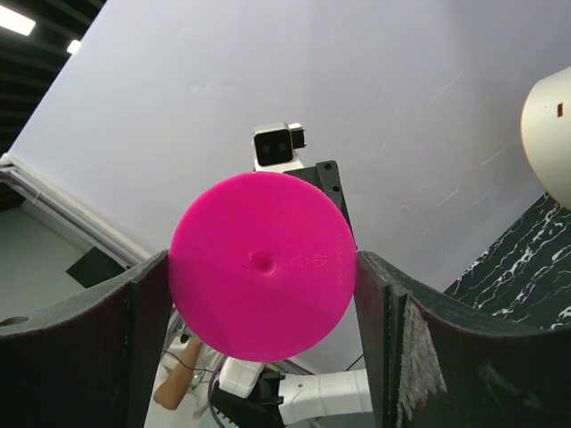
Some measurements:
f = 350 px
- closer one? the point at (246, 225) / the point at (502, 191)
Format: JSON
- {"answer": "point at (246, 225)"}
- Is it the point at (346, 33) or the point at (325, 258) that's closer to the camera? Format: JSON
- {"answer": "point at (325, 258)"}
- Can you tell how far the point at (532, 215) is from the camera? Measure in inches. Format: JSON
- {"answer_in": 29.7}
